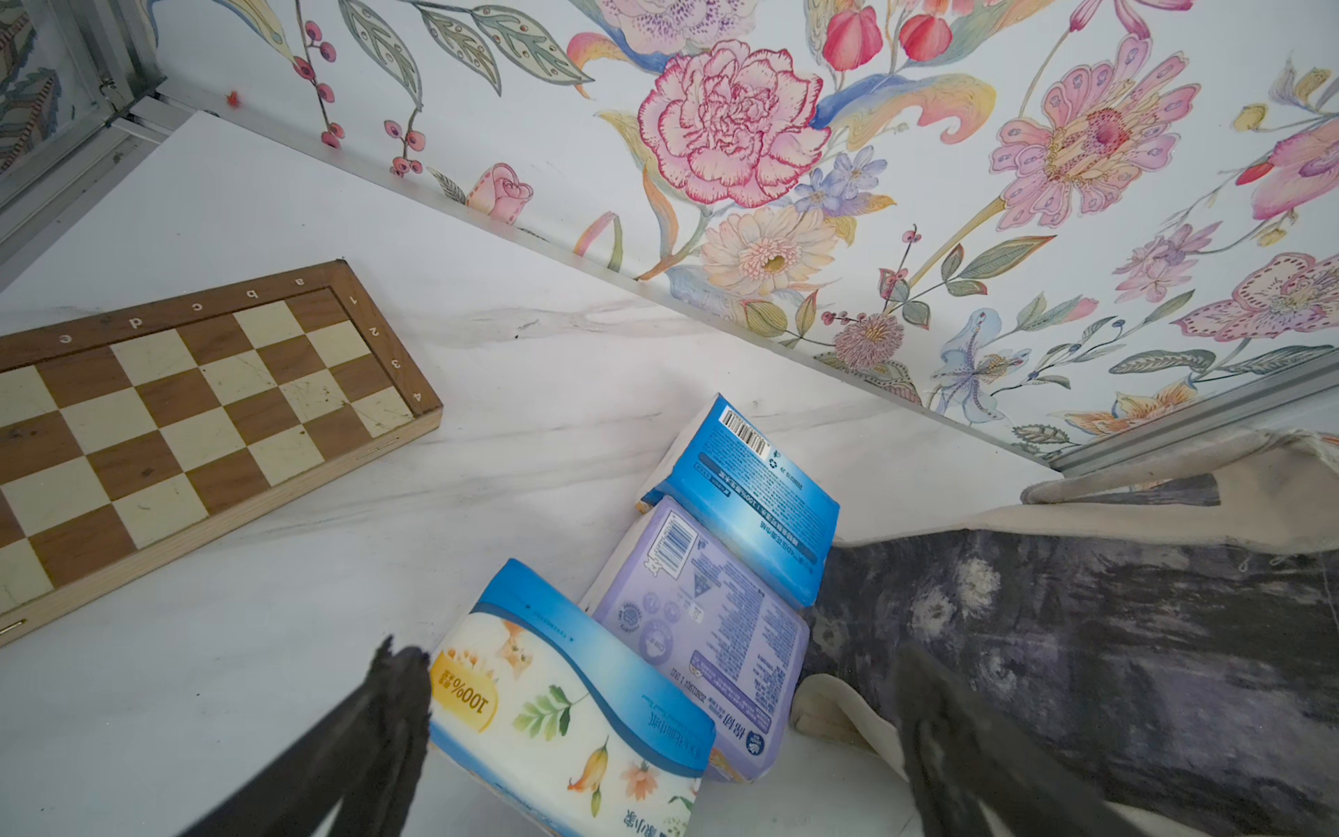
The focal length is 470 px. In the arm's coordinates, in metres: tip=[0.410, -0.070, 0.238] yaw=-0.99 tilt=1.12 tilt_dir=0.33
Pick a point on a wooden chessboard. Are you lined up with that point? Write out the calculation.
Wooden chessboard: pixel (183, 411)
Going straight down, the gripper lands at: (515, 709)
Gap right in the image ≈ -0.174 m
Gap up in the image ≈ 0.121 m
Image right, in the arm's axes = (cos(yaw), sin(yaw)) = (cos(-0.99), sin(-0.99)) = (0.549, -0.836)
Image up, in the arm's axes = (-sin(yaw), cos(yaw)) = (0.836, 0.549)
Move = gap right × image right + gap up × image up = -0.174 × (0.549, -0.836) + 0.121 × (0.836, 0.549) = (0.006, 0.212) m
New position = tip + move = (0.410, -0.070) + (0.006, 0.212) = (0.416, 0.142) m
Length of the move = √(0.006² + 0.212²) = 0.212 m
Lined up (within 0.02 m)? 0.212 ≥ 0.02, so no
